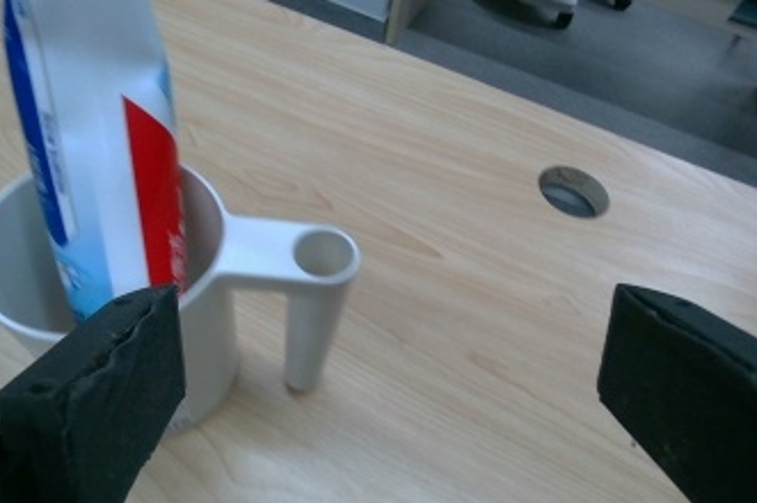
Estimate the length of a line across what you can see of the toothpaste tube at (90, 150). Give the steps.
True span ≈ 4.2 cm
Endpoints: (30, 162), (173, 134)
Span in pixels = sqrt((173 - 30)^2 + (162 - 134)^2) = 146 px
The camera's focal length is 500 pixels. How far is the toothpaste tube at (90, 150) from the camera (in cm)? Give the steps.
Distance = focal length * true span / span in pixels = 500 * 4.2 / 146 = 14.4 cm
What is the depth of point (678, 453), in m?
0.075
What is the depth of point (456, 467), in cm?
22.1
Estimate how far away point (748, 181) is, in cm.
137.0
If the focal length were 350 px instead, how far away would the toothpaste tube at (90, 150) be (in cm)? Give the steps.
Distance = focal length * true span / span in pixels = 350 * 4.2 / 146 = 10.1 cm
